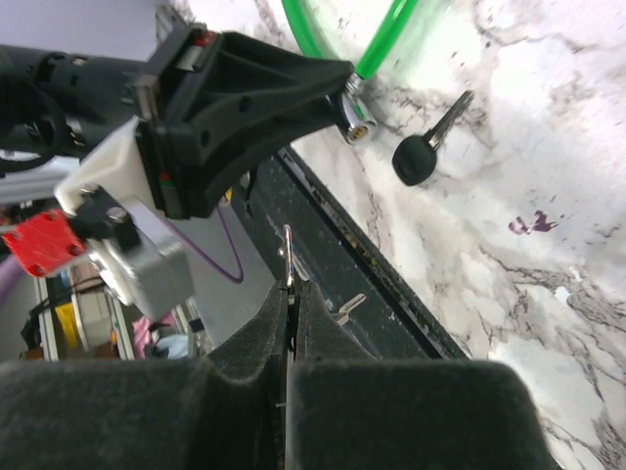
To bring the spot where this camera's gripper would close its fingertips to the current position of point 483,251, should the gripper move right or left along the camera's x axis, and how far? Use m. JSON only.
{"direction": "right", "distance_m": 0.094}

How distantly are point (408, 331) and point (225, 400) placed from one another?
24.2 cm

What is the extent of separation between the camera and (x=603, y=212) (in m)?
0.151

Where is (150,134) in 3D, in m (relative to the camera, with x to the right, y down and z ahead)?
(-0.075, -0.046, 0.172)

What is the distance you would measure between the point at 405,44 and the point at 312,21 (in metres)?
0.099

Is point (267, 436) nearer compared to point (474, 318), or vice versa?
point (267, 436)

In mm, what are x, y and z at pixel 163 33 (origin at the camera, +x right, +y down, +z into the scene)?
(-240, -322, 599)

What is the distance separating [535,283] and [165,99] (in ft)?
0.638

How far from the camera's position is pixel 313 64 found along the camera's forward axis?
23.3 centimetres

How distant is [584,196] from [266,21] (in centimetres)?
29.2

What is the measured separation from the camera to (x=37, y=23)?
0.536m

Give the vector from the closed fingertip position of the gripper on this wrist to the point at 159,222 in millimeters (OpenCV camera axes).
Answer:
(-56, -25, 2)

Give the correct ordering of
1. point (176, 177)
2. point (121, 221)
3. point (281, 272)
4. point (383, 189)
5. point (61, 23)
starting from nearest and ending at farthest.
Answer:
1. point (121, 221)
2. point (176, 177)
3. point (383, 189)
4. point (281, 272)
5. point (61, 23)

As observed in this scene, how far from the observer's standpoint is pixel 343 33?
0.836ft

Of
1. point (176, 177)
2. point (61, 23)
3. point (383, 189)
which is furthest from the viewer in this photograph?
point (61, 23)

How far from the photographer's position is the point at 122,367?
0.033m

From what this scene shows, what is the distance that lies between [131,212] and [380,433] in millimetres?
144

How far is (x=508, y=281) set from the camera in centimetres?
19.3

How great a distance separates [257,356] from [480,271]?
0.164 meters

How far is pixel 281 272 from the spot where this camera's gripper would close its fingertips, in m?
0.270

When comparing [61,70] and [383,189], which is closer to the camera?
[61,70]

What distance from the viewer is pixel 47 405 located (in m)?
0.031

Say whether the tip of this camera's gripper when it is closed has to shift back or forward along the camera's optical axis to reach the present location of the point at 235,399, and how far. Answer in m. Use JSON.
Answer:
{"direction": "back", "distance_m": 0.103}

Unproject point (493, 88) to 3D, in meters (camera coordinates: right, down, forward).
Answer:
(0.083, -0.070, 0.178)

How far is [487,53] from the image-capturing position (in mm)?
176

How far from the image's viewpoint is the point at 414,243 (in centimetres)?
24.4
